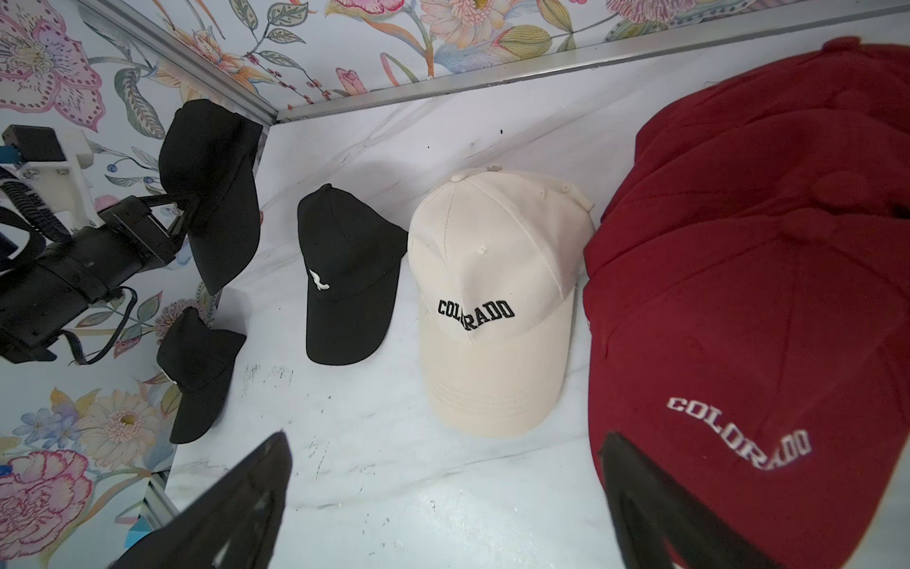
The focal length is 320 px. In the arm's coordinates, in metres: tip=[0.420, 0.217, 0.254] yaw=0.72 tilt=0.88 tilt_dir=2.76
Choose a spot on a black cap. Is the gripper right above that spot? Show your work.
Black cap: at (352, 245)
Going straight down, the gripper lands at: (569, 401)
Offset right in the picture ≈ -0.215 m
Offset up in the picture ≈ 0.157 m
Picture right, in the arm's axes = (cos(yaw), sin(yaw)) = (cos(0.72), sin(0.72)) = (0.752, 0.659)
Picture up, in the arm's axes = (-sin(yaw), cos(yaw)) = (-0.659, 0.752)
Move = offset right × picture right + offset up × picture up = -0.215 × (0.752, 0.659) + 0.157 × (-0.659, 0.752) = (-0.265, -0.024) m
New position = tip + move = (0.420, 0.217) + (-0.265, -0.024) = (0.155, 0.193) m
Distance to move = √((-0.265)² + (-0.024)²) = 0.266 m
Lined up (within 0.02 m)? 0.266 ≥ 0.02, so no
